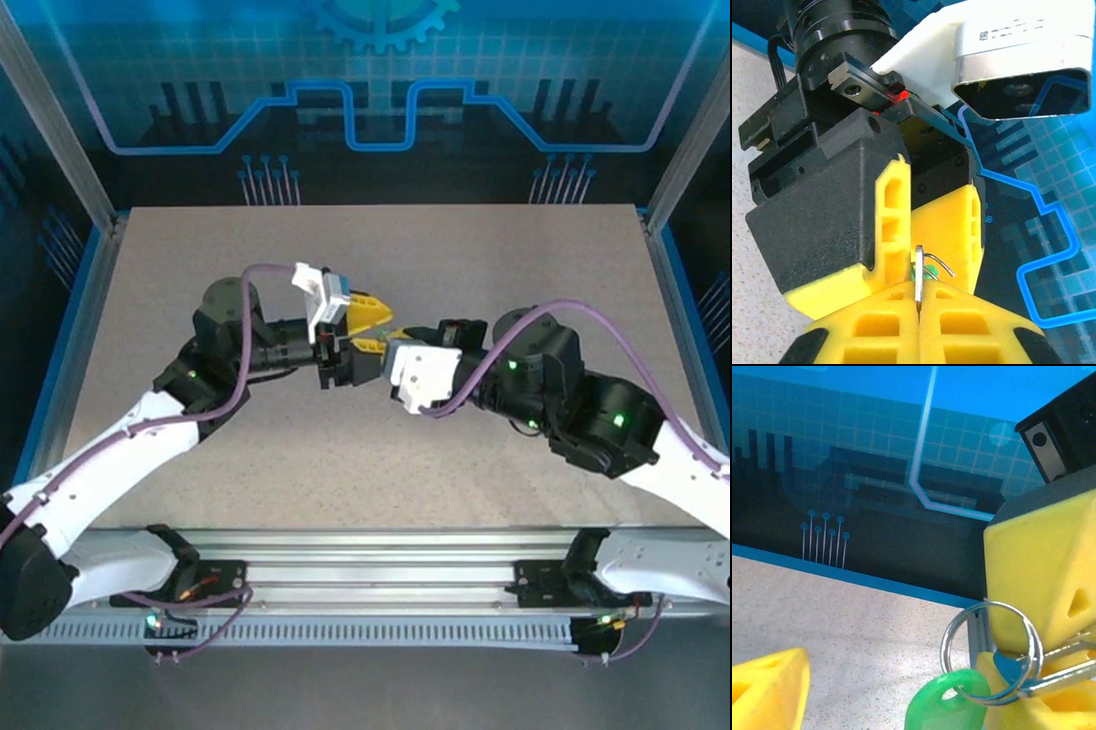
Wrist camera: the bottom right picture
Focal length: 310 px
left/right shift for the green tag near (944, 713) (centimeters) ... 1.3 right
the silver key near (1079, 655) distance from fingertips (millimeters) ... 50
